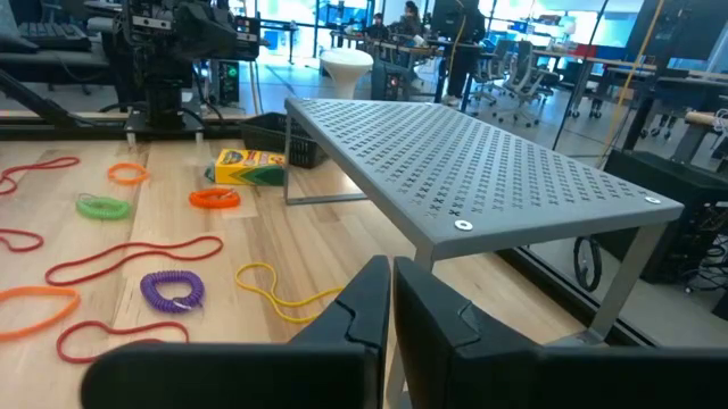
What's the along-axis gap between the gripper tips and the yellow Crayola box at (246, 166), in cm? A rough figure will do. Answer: 41 centimeters
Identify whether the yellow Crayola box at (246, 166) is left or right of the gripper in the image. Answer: left
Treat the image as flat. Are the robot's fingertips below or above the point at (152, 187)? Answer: below
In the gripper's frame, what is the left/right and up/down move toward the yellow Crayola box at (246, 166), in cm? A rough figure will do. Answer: 17 centimeters left / 7 centimeters down
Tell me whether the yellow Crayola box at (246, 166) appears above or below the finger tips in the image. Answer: above
